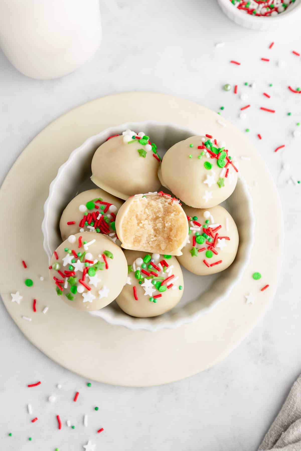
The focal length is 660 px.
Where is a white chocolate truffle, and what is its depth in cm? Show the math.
Location: (198, 172)
Endpoints: (164, 155), (233, 189)
Size in pixels = sqrt((233 - 164)**2 + (189 - 155)**2) = 77 px
Real size ~ 3.8 cm
Depth = focal length * real size / size in pixels = 660 * 3.8 / 77 = 32.6 cm
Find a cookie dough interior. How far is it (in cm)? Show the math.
Location: (153, 225)
Endpoints: (117, 224), (186, 227)
Size in pixels = sqrt((186 - 117)**2 + (227 - 224)**2) = 69 px
Real size ~ 3.5 cm
Depth = focal length * real size / size in pixels = 660 * 3.5 / 69 = 33.5 cm
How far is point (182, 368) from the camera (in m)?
0.360
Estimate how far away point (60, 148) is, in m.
0.369
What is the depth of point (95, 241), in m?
0.319
